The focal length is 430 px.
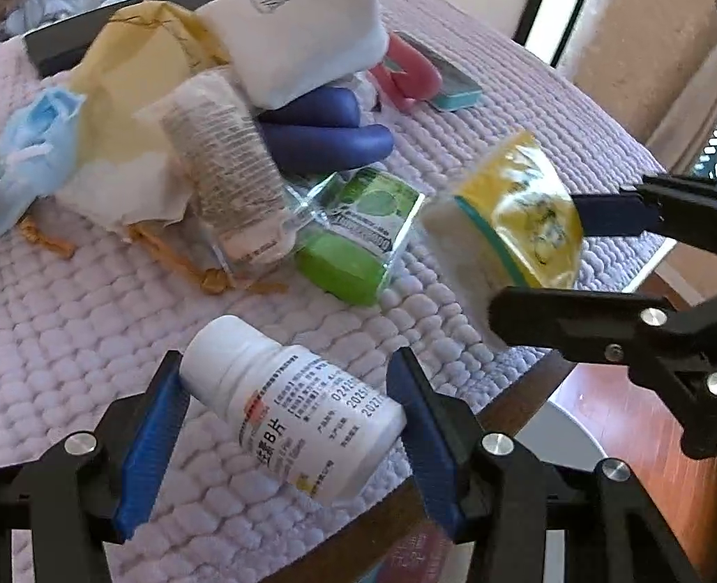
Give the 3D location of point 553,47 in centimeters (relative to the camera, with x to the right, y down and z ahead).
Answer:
(73.0, -83.0, 124.7)

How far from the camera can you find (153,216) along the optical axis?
14.9 centimetres

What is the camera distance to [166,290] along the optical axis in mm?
155

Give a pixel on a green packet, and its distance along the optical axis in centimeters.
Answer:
(351, 237), 16.9 centimeters

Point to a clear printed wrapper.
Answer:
[227,168]

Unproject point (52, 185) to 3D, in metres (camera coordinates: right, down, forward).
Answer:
(-0.116, -0.040, 0.132)

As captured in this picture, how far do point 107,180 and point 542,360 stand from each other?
20.3 centimetres

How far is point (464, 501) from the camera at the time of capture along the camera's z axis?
7.3 centimetres

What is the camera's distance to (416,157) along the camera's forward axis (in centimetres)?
23.6

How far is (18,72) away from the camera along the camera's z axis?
0.706 feet

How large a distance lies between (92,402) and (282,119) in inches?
5.20

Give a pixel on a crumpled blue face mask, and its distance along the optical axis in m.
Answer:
(40, 155), 0.118 m

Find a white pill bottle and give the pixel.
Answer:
(296,407)

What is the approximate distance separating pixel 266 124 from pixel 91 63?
8.5cm

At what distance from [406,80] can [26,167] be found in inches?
8.43

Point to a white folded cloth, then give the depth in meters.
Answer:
(303, 26), 0.157 meters

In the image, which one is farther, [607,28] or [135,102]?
[607,28]

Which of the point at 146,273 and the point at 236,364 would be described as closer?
the point at 236,364

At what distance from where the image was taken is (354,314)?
0.557 feet

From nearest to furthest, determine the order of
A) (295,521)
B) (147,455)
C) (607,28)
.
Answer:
(147,455) < (295,521) < (607,28)

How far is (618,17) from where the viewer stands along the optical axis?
44.69 inches

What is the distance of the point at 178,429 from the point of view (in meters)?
0.103
